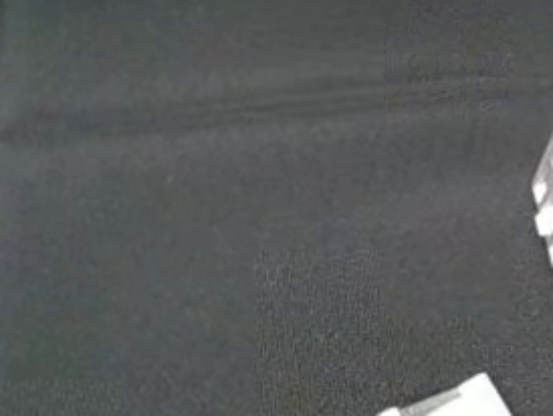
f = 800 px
**Using depth, how far is the point at 404,305 from the point at 315,164 in centimetres?**
5.8

**Using depth, how far is the point at 93,376 from the point at 406,49 in centimetres?**
15.6

**Using depth, how far is the point at 5,17 from the point at 358,184 in centimetres?**
14.8

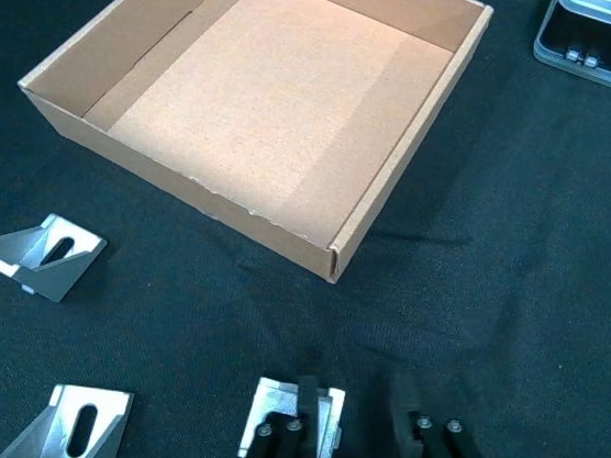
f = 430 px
**Using depth, how far is the point at 225,56 from the point at 36,451 in centimetres?**
25.1

**Using depth, how far is the point at 17,14 from the point at 604,437 in centimetres?**
44.9

**Using depth, how far is the point at 446,112 from the point at 25,124 in centimetres?**
26.8

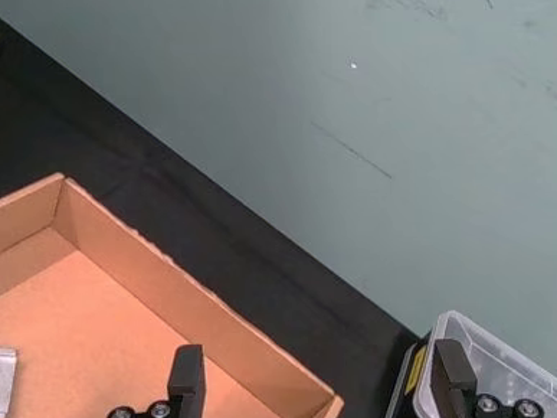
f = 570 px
**Using depth, how far is the point at 251,56 from the point at 536,152 in centimetres?**
34.6

**Using depth, how far is the point at 254,320 from the point at 327,105 in centimetres?**
37.2

**Using depth, how far is the point at 344,356 from the point at 361,61 in centimetres?**
36.8

